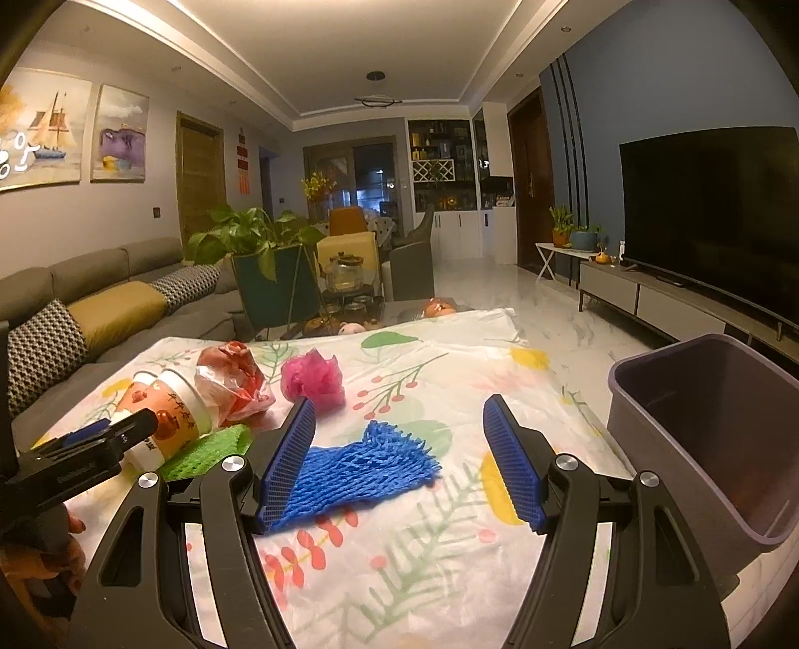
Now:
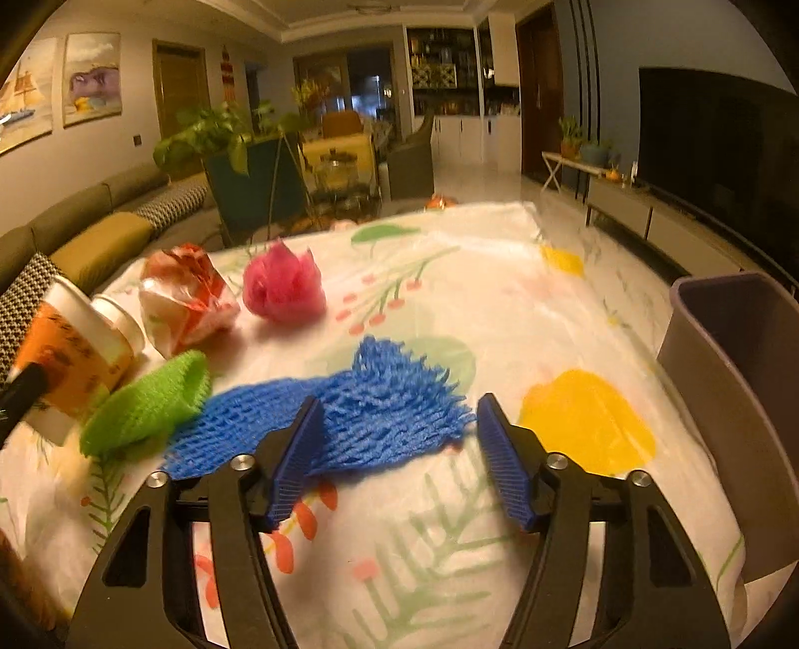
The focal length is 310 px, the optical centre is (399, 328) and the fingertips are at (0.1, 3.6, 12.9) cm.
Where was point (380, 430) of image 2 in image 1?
[381, 478]
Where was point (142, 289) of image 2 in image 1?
[197, 373]
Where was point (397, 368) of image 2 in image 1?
[392, 440]
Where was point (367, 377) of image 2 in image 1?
[372, 446]
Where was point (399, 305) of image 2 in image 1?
[400, 399]
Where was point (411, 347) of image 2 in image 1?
[402, 428]
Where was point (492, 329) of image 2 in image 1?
[466, 414]
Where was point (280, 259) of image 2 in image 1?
[314, 363]
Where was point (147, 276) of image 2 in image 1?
[202, 364]
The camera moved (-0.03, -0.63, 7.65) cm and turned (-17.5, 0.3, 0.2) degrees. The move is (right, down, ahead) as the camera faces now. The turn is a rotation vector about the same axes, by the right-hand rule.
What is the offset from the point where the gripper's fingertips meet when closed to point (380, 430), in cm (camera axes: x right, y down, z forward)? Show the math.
Match in image 1: (381, 478)
Lens distortion: too large to triangulate
Depth ≈ 12.0 cm
Right of the camera ≈ -0.8 cm
Down from the camera ≈ 4.1 cm
Offset = (right, down, depth) − fingertips = (-0.8, 4.1, 12.0) − (0.1, 3.6, 12.9) = (-0.9, 0.5, -0.9) cm
Between the fingers? yes
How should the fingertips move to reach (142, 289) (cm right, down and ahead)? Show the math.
Match in image 1: (197, 373)
Lens distortion: too large to triangulate
Depth ≈ 14.6 cm
Right of the camera ≈ -16.5 cm
Down from the camera ≈ -2.5 cm
Offset = (right, down, depth) − fingertips = (-16.5, -2.5, 14.6) − (0.1, 3.6, 12.9) = (-16.6, -6.1, 1.7) cm
Between the fingers? no
